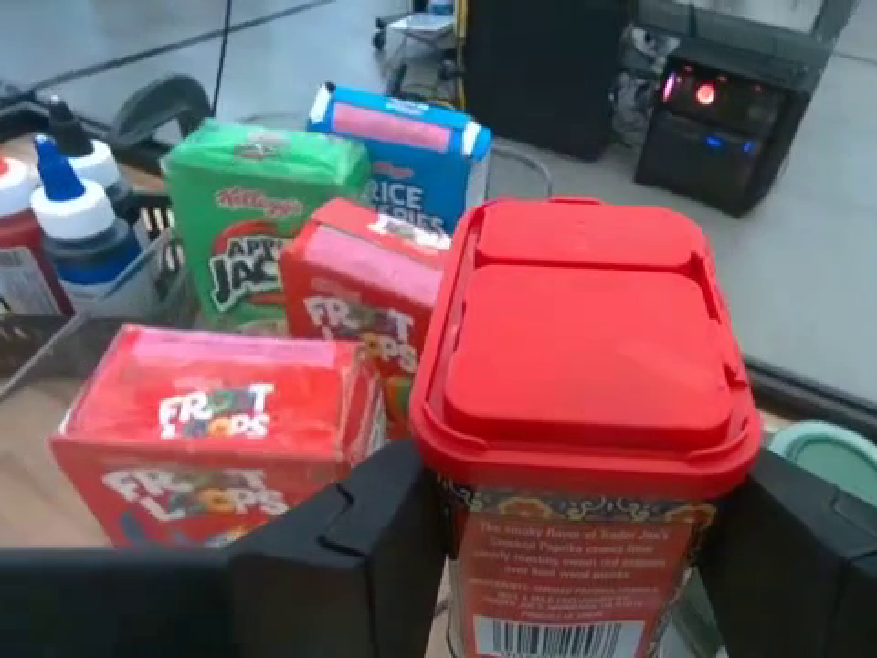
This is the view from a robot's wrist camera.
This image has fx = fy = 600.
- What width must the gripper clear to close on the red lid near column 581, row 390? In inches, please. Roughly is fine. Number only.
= 2
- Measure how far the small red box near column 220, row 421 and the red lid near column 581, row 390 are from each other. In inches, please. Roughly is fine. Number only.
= 5
